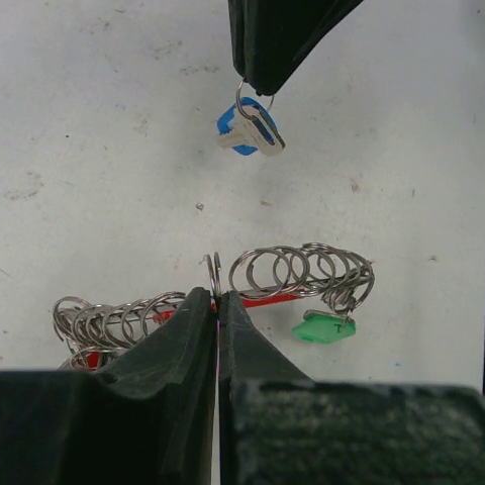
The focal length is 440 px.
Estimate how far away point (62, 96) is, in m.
0.311
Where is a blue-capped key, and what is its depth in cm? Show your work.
Pixel: (245, 125)
Edges: (217, 126), (275, 126)
Apparent size = 275 - 217 = 58 px
Real size ≈ 2.3 cm
Distance = focal length * real size / apparent size = 440 * 2.3 / 58 = 17.4 cm
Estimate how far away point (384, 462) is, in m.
0.029
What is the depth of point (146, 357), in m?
0.086
